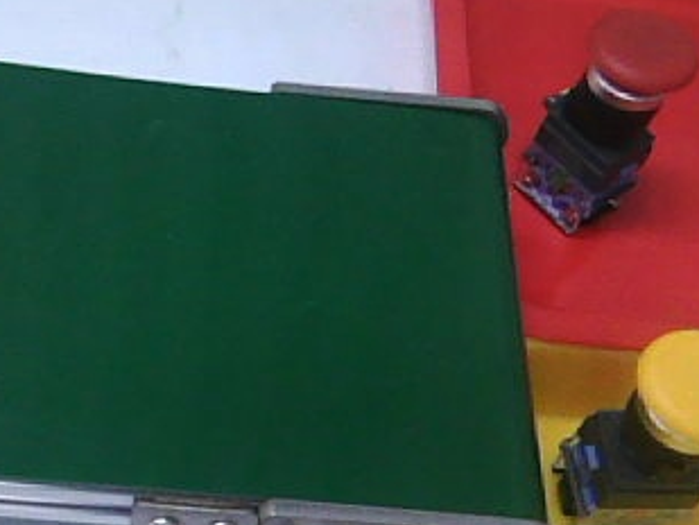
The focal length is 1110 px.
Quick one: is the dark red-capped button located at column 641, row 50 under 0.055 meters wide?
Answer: Yes.
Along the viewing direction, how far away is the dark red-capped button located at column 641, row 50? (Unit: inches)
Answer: ~14.8 inches.
